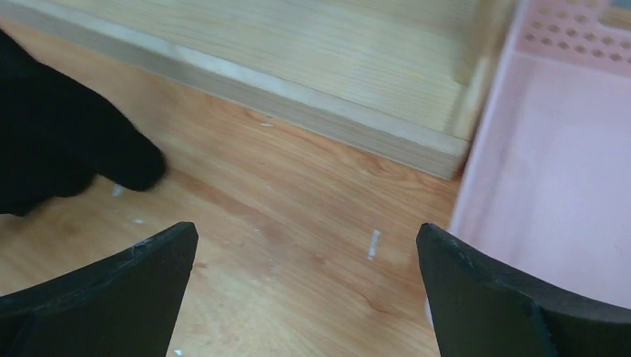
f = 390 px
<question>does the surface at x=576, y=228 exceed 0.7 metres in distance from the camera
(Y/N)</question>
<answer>N.</answer>
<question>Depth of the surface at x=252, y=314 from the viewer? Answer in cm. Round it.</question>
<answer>33 centimetres.</answer>
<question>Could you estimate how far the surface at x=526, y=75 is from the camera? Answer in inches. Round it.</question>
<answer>14 inches.</answer>
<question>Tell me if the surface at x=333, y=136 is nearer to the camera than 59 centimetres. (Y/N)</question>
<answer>Y.</answer>
